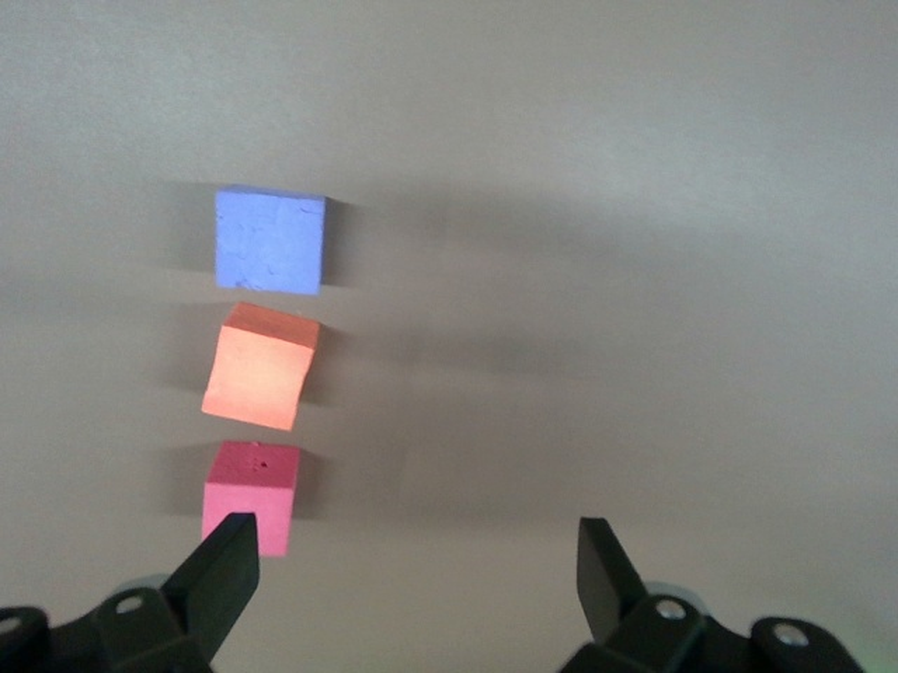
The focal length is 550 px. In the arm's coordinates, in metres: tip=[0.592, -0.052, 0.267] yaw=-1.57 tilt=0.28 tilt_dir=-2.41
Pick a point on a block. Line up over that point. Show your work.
Block: at (267, 347)
Going straight down, the gripper lands at: (372, 323)
Offset right in the picture ≈ -0.072 m
Offset up in the picture ≈ 0.004 m
Picture right, in the arm's axes = (cos(yaw), sin(yaw)) = (cos(-1.57), sin(-1.57)) = (0.001, -1.000)
Picture up, in the arm's axes = (-sin(yaw), cos(yaw)) = (1.000, 0.001)
Move = offset right · picture right + offset up · picture up = -0.072 · (0.001, -1.000) + 0.004 · (1.000, 0.001) = (0.004, 0.072) m
Goal = tip + move = (0.592, -0.052) + (0.004, 0.072) = (0.596, 0.020) m
Distance to move = √(0.004² + 0.072²) = 0.072 m
Lined up to begin with (within 0.02 m)? 0.072 ≥ 0.02, so no
